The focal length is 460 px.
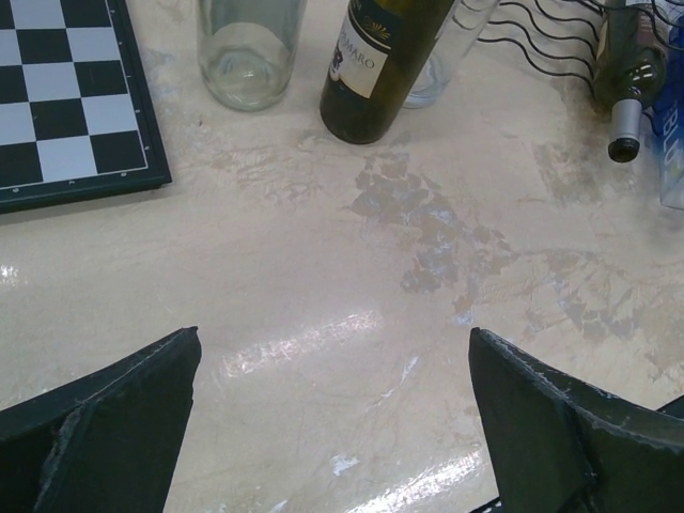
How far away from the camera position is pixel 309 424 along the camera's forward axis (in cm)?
34.2

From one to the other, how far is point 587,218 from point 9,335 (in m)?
0.530

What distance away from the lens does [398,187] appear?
1.442ft

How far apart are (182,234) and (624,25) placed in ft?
1.790

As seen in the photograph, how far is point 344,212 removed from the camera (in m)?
0.416

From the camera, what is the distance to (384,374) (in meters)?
0.370

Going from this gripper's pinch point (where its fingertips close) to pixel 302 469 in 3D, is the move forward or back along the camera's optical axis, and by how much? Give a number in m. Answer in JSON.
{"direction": "forward", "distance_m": 0.182}

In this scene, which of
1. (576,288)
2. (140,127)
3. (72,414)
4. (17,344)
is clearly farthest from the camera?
(576,288)

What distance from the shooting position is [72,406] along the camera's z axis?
0.278 feet

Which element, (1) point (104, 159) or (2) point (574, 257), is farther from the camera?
(2) point (574, 257)

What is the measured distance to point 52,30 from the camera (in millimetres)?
386

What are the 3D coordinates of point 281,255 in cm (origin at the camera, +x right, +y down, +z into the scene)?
(-5.0, 0.0, 38.5)

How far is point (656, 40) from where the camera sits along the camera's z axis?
497mm

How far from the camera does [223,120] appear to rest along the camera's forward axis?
419mm

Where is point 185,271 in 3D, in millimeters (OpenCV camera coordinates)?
(-121, 12, 361)

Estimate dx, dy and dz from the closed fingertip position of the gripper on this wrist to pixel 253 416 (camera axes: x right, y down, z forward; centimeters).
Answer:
(-6.1, 9.1, 18.7)

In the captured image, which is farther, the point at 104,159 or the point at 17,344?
the point at 104,159

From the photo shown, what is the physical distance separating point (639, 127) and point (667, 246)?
0.140 m

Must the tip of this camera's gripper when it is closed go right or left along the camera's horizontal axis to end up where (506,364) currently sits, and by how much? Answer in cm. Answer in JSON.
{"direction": "right", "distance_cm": 4.3}

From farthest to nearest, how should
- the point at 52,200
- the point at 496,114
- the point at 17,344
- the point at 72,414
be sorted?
1. the point at 496,114
2. the point at 52,200
3. the point at 17,344
4. the point at 72,414

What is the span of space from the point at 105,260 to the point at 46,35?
0.197 meters

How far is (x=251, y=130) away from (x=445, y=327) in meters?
0.248

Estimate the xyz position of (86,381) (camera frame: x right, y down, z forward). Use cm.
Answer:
(-5.4, 2.6, 9.9)

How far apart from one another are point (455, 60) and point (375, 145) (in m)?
0.113

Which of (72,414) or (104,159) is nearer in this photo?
(72,414)

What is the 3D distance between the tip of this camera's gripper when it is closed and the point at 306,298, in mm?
231

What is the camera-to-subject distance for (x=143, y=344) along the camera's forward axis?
0.335 meters
